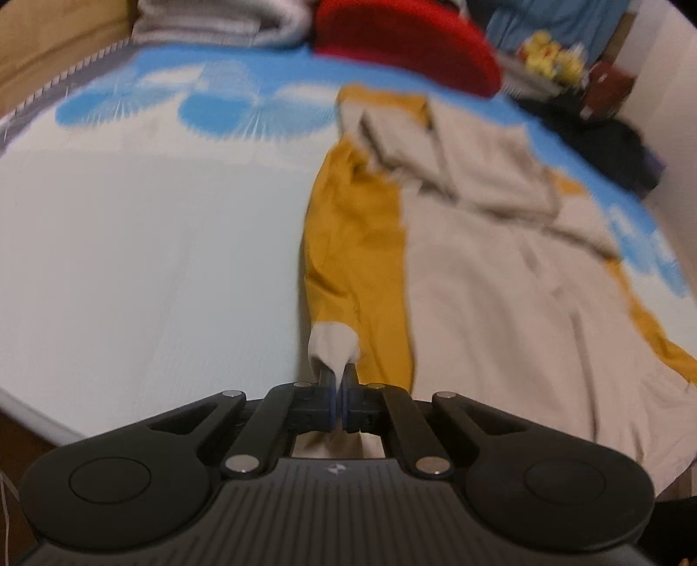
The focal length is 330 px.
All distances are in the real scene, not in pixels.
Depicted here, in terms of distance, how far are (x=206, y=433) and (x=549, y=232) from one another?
54.6 centimetres

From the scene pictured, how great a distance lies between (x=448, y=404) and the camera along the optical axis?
87 millimetres

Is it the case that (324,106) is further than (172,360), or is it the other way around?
(324,106)

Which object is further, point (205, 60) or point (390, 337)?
point (205, 60)

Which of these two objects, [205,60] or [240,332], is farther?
[205,60]

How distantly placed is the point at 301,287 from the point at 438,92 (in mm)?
781

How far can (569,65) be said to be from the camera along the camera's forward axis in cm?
101.0

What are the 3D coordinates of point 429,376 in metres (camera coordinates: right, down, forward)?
(0.074, 0.073, 0.256)

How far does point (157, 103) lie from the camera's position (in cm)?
43.2

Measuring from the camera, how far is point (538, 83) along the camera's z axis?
108.8 centimetres

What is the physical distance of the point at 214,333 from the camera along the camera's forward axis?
9.47 inches

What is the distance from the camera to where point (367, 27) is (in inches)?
25.87

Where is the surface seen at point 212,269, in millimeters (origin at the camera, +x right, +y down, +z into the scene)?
(-115, -18, 274)

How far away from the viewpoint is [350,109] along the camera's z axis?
478 mm

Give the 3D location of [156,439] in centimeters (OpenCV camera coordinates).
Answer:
(-4.3, 3.5, 6.1)

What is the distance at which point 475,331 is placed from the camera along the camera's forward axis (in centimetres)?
29.7

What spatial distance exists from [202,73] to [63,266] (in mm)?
531

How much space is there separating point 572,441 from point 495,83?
1.06 metres

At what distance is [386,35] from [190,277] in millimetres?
839

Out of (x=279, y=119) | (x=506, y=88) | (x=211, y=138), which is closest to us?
(x=211, y=138)

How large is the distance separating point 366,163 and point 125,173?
30.6cm

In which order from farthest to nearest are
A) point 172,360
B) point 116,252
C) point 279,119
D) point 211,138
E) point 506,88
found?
point 506,88, point 279,119, point 211,138, point 116,252, point 172,360

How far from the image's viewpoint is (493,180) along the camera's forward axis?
1.431 ft
